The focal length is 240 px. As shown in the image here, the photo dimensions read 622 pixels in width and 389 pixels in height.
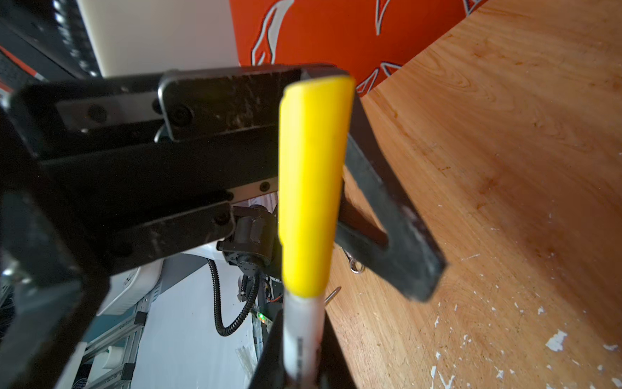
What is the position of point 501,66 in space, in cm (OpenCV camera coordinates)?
(31.3, -19.8, 39.8)

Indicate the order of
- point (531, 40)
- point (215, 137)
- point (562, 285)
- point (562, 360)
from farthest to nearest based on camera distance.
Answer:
point (531, 40)
point (562, 285)
point (562, 360)
point (215, 137)

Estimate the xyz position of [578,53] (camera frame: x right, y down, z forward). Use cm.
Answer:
(37.6, -18.6, 34.4)

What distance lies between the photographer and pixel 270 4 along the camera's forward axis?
0.436 m

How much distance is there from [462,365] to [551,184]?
0.222m

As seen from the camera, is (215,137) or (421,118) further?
(421,118)

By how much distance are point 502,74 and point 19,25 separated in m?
0.545

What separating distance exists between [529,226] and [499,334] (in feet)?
0.393

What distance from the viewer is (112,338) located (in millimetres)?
638

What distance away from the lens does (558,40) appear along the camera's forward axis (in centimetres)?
36.7

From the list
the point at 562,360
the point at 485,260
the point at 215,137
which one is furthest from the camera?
the point at 485,260

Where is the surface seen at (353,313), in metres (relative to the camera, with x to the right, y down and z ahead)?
(0.059, 0.158, 0.349)

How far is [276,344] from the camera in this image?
7.4 centimetres

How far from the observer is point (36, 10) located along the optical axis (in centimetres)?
9.8

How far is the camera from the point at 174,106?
7.5 cm

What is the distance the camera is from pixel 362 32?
0.511 m

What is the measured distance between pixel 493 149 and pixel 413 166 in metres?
0.106

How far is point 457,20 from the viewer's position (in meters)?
0.545

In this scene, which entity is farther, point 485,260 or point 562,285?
point 485,260

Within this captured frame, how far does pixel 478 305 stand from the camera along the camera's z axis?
0.282 m

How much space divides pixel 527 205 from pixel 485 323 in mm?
140

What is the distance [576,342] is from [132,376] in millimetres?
770

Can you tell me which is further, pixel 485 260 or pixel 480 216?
pixel 480 216
